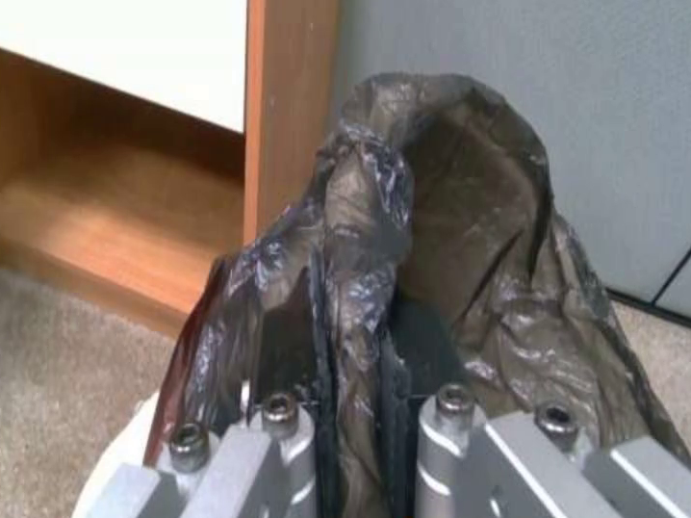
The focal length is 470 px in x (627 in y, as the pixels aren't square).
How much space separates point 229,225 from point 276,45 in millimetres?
324

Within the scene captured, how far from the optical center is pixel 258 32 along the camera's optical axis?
333mm

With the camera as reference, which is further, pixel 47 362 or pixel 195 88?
pixel 47 362

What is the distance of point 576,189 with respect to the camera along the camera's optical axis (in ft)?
2.357

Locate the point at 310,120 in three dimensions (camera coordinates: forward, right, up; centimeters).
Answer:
(58.0, -4.3, 12.6)

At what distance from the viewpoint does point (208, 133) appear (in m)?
0.767

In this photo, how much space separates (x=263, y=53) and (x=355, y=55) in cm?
36.7

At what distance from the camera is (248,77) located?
13.83 inches

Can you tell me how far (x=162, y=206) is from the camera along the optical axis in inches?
25.98

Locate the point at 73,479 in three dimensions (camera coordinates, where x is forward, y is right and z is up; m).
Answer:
(0.496, -0.303, -0.184)

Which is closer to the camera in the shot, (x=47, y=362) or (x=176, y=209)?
(x=47, y=362)

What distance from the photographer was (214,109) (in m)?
0.371

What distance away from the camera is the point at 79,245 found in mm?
595

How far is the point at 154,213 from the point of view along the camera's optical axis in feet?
2.133

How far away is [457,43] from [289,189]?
0.285m

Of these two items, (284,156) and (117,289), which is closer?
(284,156)

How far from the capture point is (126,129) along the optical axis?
0.734 metres

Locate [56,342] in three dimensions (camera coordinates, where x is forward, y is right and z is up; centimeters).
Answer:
(58.0, -37.5, -8.1)

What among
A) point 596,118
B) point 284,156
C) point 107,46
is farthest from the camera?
point 596,118

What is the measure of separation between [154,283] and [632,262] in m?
0.699

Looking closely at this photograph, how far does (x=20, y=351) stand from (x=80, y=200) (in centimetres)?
17.2

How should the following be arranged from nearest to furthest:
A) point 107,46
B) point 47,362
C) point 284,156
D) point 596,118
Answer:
point 107,46 → point 284,156 → point 47,362 → point 596,118

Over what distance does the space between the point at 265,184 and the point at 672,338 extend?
70.2 cm
